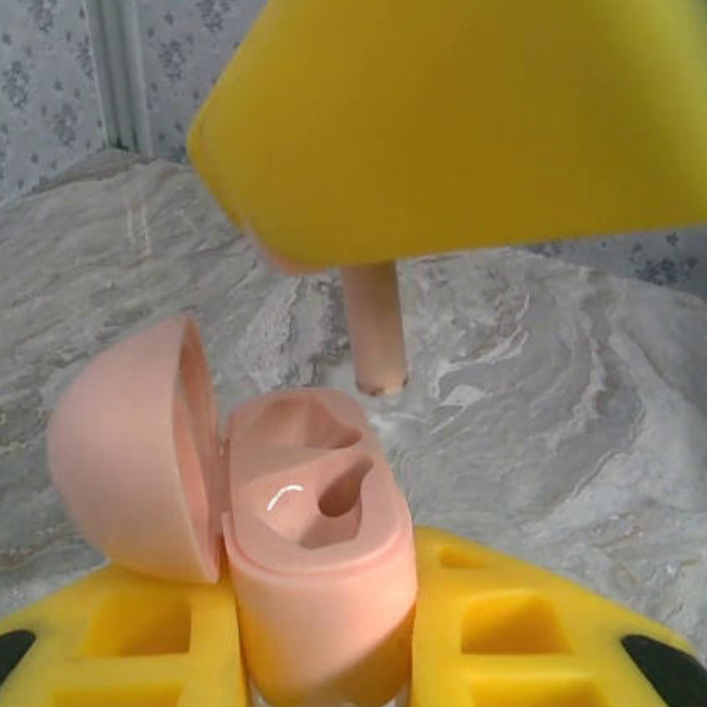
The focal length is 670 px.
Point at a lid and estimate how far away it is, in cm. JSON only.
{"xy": [136, 467], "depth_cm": 6.1}
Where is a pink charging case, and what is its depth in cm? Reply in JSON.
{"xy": [301, 498], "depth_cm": 7.8}
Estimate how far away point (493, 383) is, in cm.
50.5
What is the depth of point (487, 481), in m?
0.432
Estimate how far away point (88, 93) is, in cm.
79.3
